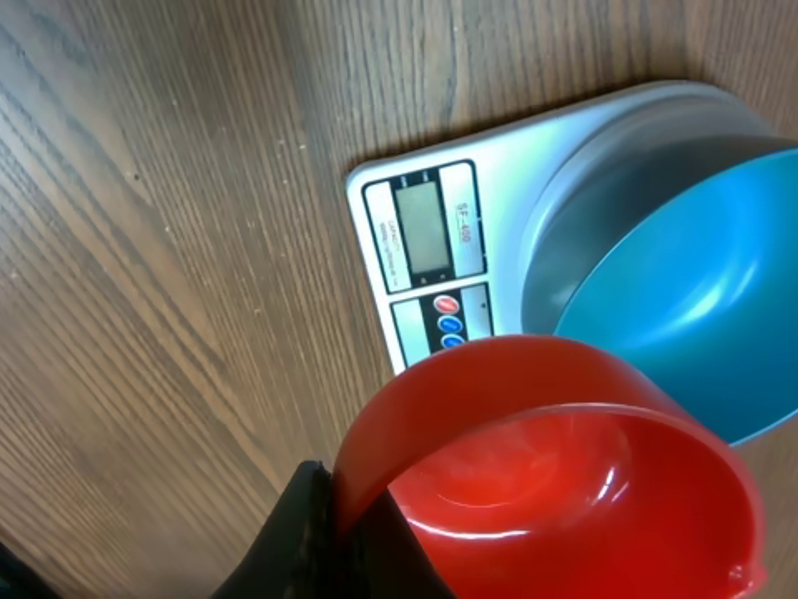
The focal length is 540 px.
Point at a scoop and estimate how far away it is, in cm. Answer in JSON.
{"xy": [561, 466], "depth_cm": 10.8}
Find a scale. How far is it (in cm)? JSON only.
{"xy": [436, 235], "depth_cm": 28.0}
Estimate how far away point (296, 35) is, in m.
0.235
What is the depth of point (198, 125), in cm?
24.9
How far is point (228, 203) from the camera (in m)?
0.273
